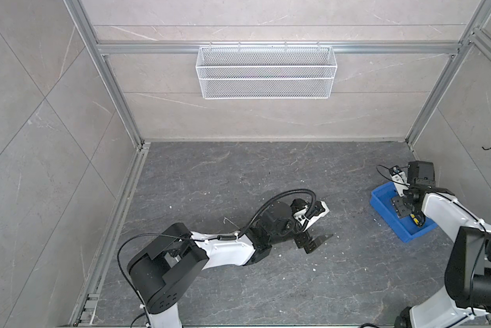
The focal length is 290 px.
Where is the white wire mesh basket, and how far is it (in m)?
(219, 77), 0.959 m
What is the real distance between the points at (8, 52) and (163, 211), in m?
0.60
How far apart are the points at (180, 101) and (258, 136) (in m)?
0.36
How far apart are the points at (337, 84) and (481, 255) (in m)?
0.72
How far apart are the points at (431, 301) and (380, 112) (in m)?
0.78
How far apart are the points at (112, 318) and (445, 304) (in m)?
0.82
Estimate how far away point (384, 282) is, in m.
0.86
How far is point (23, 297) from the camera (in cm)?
67.3
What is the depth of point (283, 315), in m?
0.80
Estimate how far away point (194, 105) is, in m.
1.14
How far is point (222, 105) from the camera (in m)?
1.14
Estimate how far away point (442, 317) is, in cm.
55.5
